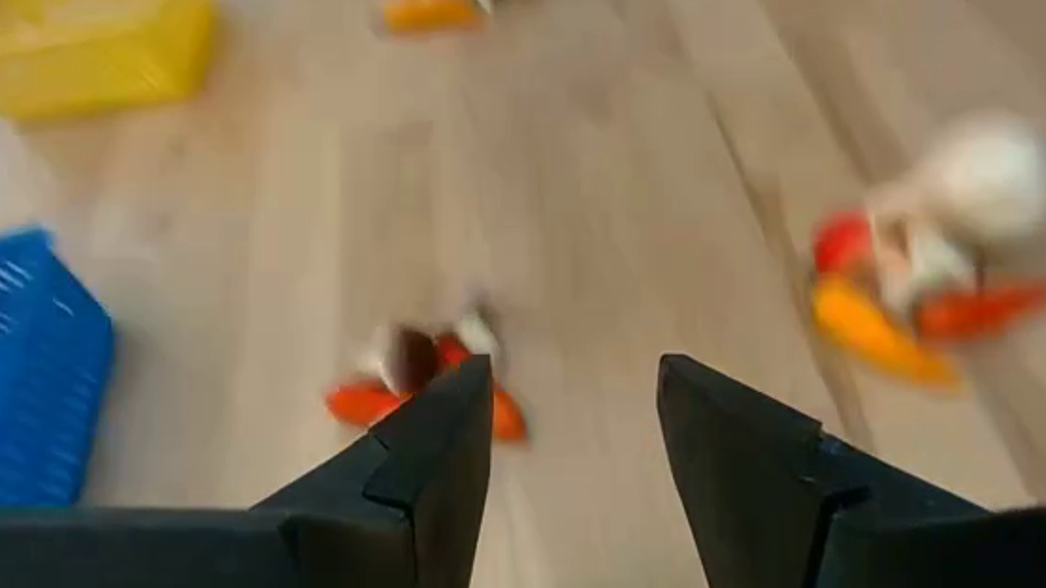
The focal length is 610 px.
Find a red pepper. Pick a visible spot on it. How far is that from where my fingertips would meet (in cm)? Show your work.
Where the fingertips would meet: at (581, 391), depth ≈ 11.0 cm
Red pepper: at (965, 315), depth ≈ 21.4 cm
Forward = object depth - fingertip depth = 21.4 - 11.0 = 10.4 cm
Right of the fingertips ≈ 14.6 cm
Down from the fingertips ≈ -0.8 cm
Total distance = √(forward² + right² + down²) = √(10.4² + 14.6² + (-0.8)²) = 17.9 cm
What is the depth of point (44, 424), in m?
0.232
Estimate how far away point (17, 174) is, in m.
0.361
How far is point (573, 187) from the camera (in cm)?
28.8
